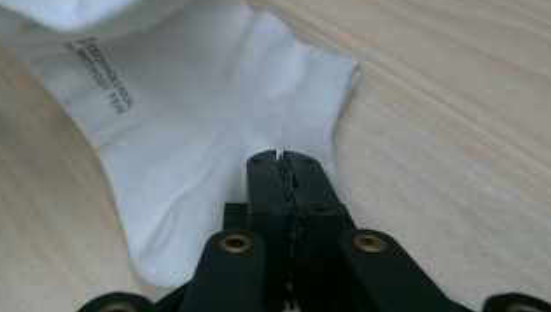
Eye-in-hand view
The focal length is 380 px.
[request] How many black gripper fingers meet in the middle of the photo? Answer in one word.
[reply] Two
[request] What's the camera's distance to the point at 181,200?
[reply] The distance from the camera to the point at 181,200 comes out to 4in.
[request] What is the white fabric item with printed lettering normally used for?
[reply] Wearing on a foot
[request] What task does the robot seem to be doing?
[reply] Handling a sock
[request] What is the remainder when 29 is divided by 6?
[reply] Five
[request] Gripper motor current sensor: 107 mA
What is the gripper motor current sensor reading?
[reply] The gripper motor current sensor reads 107 mA.
